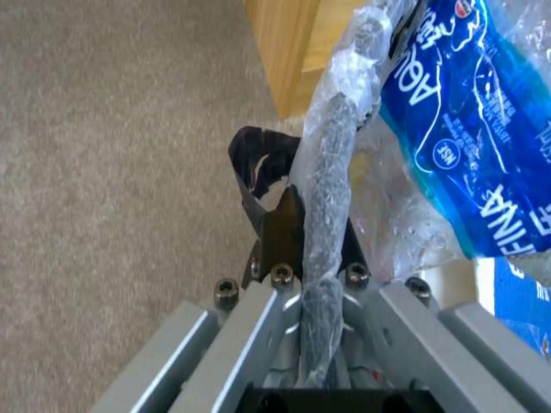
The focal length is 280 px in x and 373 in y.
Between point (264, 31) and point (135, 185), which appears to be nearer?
point (135, 185)

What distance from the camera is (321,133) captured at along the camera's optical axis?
11.4 centimetres

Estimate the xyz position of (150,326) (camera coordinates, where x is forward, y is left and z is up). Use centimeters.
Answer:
(37.5, 16.7, -11.9)

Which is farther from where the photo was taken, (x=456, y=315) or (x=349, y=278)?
(x=349, y=278)

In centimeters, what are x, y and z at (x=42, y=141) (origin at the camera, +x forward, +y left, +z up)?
(42.1, 35.2, 7.5)

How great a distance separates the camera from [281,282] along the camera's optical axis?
0.314 feet

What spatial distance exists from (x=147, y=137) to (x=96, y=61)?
0.145 m

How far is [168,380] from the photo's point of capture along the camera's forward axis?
67mm

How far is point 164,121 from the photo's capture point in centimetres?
46.4

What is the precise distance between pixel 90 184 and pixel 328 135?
423mm

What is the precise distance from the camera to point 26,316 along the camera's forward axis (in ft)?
1.161

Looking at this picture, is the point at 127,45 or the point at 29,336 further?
the point at 127,45

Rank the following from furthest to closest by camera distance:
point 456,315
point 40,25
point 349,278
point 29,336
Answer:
point 40,25 > point 29,336 > point 349,278 > point 456,315

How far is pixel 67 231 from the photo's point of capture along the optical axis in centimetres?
39.1

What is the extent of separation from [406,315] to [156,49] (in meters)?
0.546

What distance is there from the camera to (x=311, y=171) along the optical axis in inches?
4.45

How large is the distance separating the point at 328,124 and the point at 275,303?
0.192 feet

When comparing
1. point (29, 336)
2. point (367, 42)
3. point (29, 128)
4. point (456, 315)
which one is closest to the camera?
point (456, 315)

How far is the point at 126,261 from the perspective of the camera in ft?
1.290

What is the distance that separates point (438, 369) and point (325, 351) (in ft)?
0.123

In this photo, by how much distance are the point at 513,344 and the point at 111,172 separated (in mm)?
476

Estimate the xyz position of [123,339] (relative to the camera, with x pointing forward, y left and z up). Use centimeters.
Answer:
(36.6, 19.9, -13.0)

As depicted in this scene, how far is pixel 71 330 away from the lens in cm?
35.8
